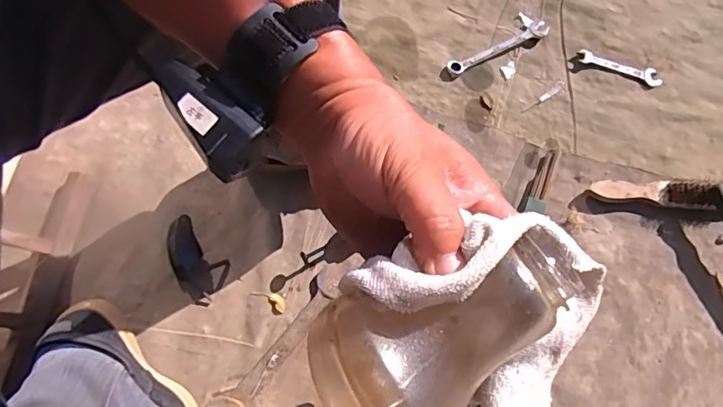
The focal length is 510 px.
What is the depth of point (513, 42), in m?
0.891
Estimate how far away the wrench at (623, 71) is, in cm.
91.3
